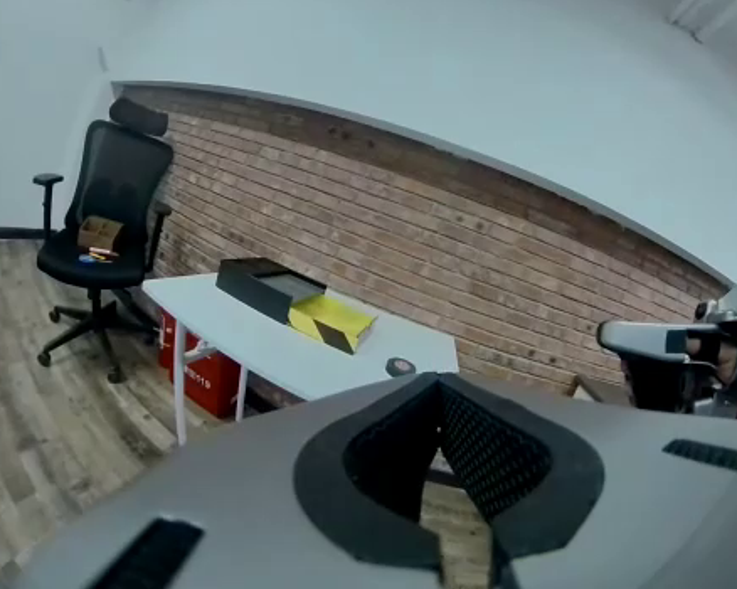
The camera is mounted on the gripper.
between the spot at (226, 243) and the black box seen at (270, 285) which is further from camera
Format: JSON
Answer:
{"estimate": "spot at (226, 243)"}
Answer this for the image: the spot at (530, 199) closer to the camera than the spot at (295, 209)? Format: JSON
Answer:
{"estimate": true}
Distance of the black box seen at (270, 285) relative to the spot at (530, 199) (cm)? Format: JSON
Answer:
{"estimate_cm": 95}
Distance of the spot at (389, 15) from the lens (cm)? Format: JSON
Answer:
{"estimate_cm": 68}
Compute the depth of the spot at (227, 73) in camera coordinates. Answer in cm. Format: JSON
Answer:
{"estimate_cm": 93}
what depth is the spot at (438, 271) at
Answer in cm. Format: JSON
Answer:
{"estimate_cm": 95}
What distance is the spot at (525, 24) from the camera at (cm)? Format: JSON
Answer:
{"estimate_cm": 53}
